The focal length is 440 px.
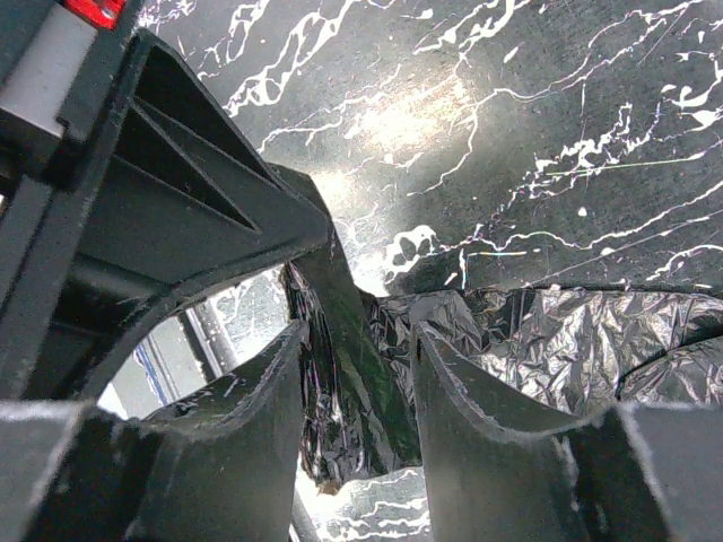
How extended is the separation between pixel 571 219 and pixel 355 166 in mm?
145

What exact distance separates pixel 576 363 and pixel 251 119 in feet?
0.941

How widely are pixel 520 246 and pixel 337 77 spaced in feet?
0.554

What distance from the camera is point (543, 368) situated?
0.928 ft

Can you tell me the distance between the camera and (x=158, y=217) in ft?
0.317

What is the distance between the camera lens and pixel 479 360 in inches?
11.75

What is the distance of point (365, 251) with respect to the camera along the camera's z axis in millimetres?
318

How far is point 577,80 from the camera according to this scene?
9.84 inches

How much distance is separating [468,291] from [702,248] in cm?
13.1

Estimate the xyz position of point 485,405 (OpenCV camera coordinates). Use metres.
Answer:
(0.021, 0.023, 0.079)

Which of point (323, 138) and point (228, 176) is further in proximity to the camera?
point (323, 138)

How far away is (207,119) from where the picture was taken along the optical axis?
0.116 metres

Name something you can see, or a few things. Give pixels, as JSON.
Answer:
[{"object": "bag", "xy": [350, 395]}]

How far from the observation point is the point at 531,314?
0.920ft

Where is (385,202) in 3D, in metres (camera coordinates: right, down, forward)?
(0.014, -0.051, 0.306)

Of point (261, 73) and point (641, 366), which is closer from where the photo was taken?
point (641, 366)

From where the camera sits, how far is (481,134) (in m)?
0.275
